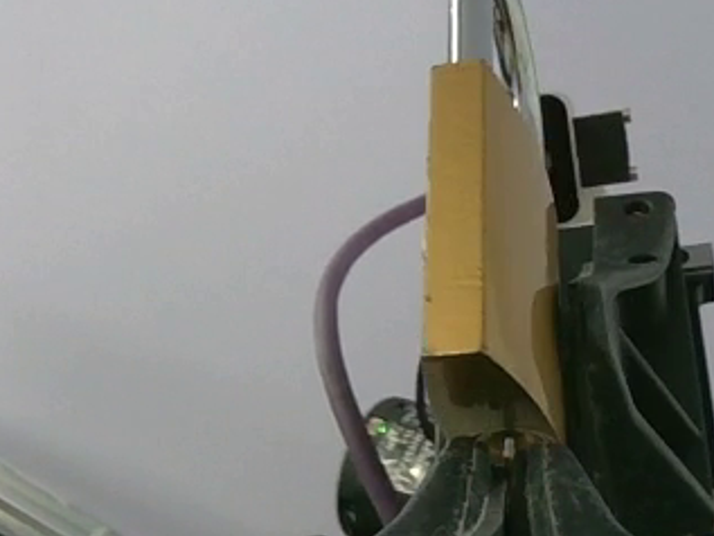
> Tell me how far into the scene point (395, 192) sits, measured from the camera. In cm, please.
71.7
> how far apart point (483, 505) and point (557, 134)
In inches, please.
8.3
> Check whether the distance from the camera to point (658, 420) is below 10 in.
Yes.
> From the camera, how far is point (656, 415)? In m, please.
0.209
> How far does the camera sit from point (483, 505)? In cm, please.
11.4
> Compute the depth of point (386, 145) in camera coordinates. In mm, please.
717
